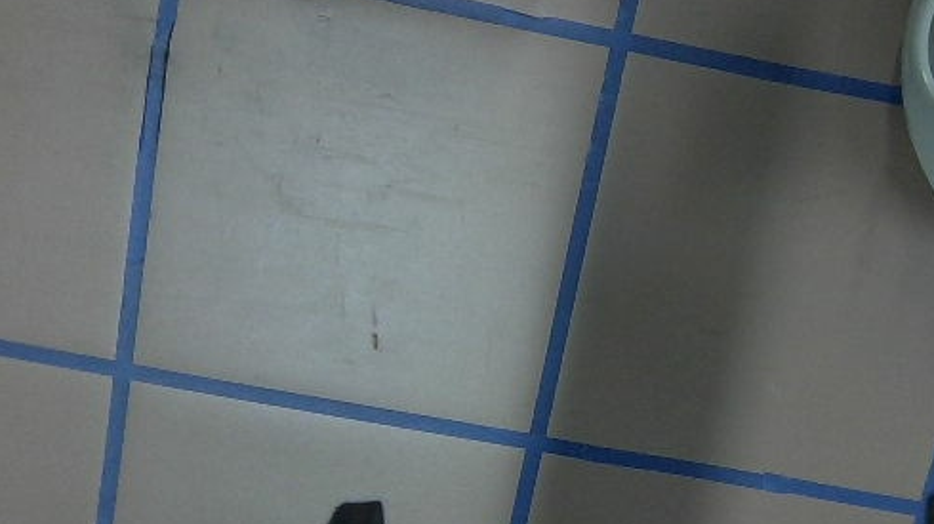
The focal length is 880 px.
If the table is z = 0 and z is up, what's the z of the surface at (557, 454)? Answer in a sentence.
Its height is 0.0 cm.

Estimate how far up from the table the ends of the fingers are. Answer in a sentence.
I'd estimate 33.6 cm.

